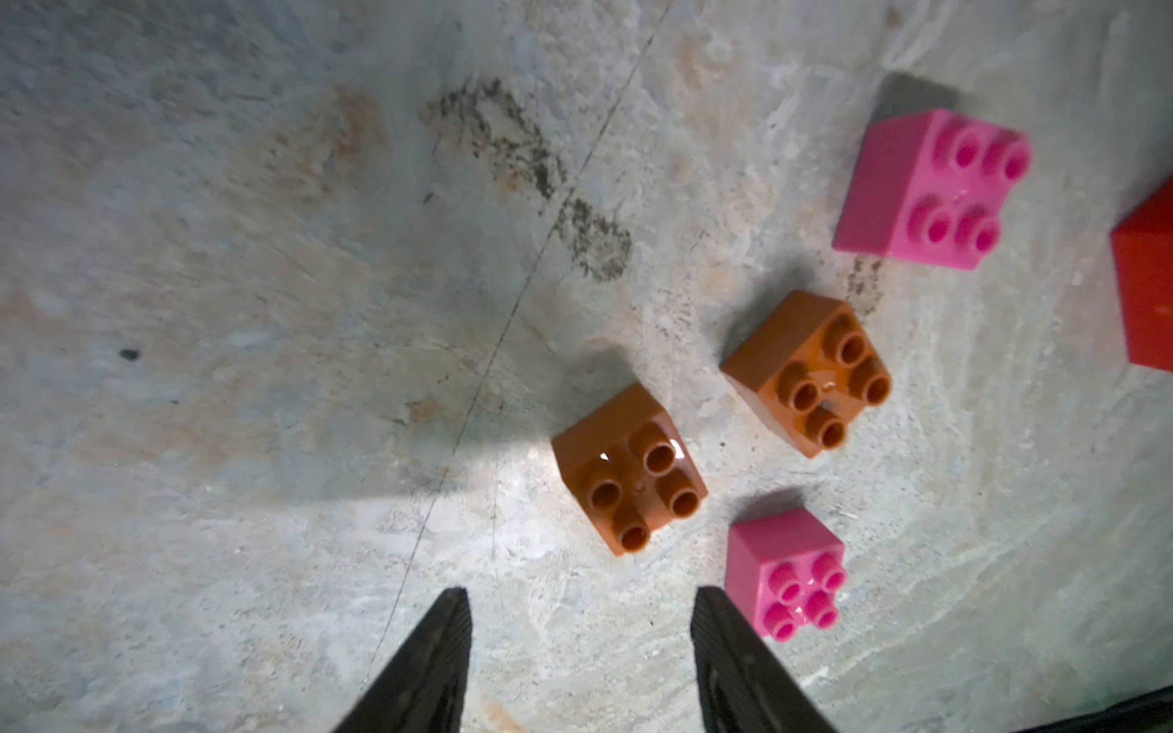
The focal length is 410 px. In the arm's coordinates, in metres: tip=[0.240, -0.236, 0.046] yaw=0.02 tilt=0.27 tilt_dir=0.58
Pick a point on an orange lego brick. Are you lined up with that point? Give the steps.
Orange lego brick: at (625, 462)
Spot straight below the gripper: (552, 503)
Gap right in the image ≈ 0.016 m
Gap up in the image ≈ 0.022 m
Image right, in the arm's axes = (cos(yaw), sin(yaw)) = (cos(0.02), sin(0.02)) = (1.000, 0.020)
Image up, in the arm's axes = (-sin(yaw), cos(yaw)) = (-0.020, 1.000)
Move = gap right · image right + gap up · image up = 0.016 · (1.000, 0.020) + 0.022 · (-0.020, 1.000) = (0.016, 0.022) m
Goal = tip + move = (0.240, -0.236) + (0.016, 0.022) = (0.256, -0.214) m
Length of the move = √(0.016² + 0.022²) = 0.027 m
Lined up (within 0.02 m)? 0.027 ≥ 0.02, so no
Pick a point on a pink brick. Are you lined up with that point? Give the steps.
Pink brick: at (942, 164)
Spot straight below the gripper: (552, 503)
Gap right in the image ≈ 0.092 m
Gap up in the image ≈ 0.091 m
Image right, in the arm's axes = (cos(yaw), sin(yaw)) = (cos(0.02), sin(0.02)) = (1.000, 0.020)
Image up, in the arm's axes = (-sin(yaw), cos(yaw)) = (-0.020, 1.000)
Move = gap right · image right + gap up · image up = 0.092 · (1.000, 0.020) + 0.091 · (-0.020, 1.000) = (0.090, 0.093) m
Goal = tip + move = (0.240, -0.236) + (0.090, 0.093) = (0.330, -0.143) m
Length of the move = √(0.090² + 0.093²) = 0.129 m
Lined up (within 0.02 m)? 0.129 ≥ 0.02, so no
